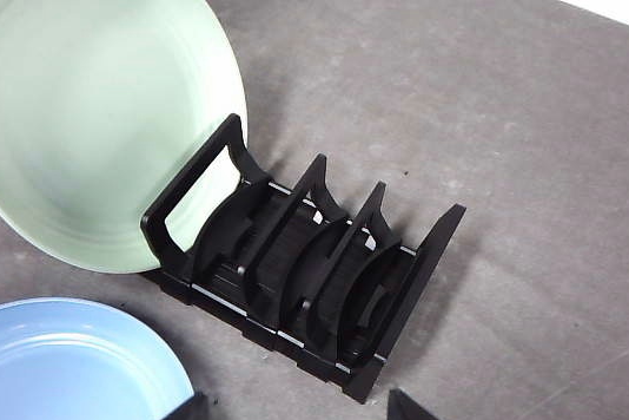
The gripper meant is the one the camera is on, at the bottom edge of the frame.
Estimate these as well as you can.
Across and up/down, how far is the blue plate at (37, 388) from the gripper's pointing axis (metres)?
To center the blue plate at (37, 388) on the tool axis, the gripper moves 0.163 m to the left and 0.112 m down.
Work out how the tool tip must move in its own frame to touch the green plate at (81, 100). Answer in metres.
Shift 0.134 m to the left, 0.057 m up and 0.245 m forward.
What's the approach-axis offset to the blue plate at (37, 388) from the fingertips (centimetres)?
18.4 cm ahead.
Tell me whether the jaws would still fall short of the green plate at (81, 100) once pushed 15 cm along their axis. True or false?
true
